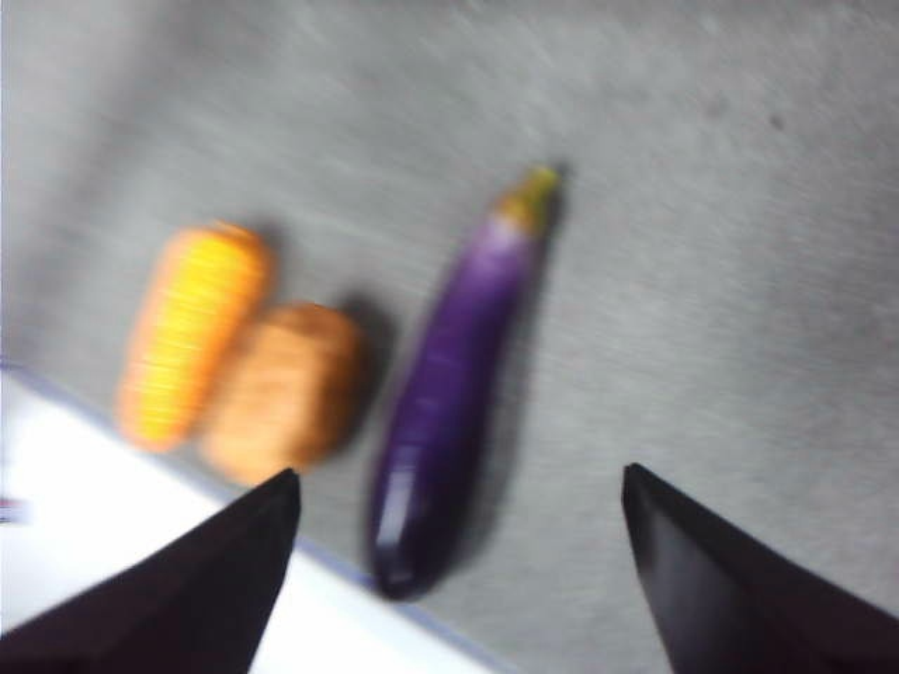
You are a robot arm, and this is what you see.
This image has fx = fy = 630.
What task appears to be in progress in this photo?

Possibly picking up vegetable-shaped items

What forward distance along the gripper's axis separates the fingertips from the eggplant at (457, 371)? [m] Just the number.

0.147

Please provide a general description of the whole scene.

A somewhat blurry view looks down on a grey surface where a long purple eggplant lies beside an orange, carrot-like item and a rounded brown item resembling a potato. A white object or surface with a bluish edge fills the lower left corner. Two dark gripper fingers reach in from the bottom of the view.

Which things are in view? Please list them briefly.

Eggplant, orange carrot-like item, brown potato-like item, white surface, two dark gripper fingers

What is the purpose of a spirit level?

A spirit level shows whether a surface is perfectly horizontal or vertical.

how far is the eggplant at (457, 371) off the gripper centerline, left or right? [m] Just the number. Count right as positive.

-0.002

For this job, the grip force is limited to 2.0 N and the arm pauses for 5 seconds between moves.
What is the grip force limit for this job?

The grip force limit is 2.0 N.

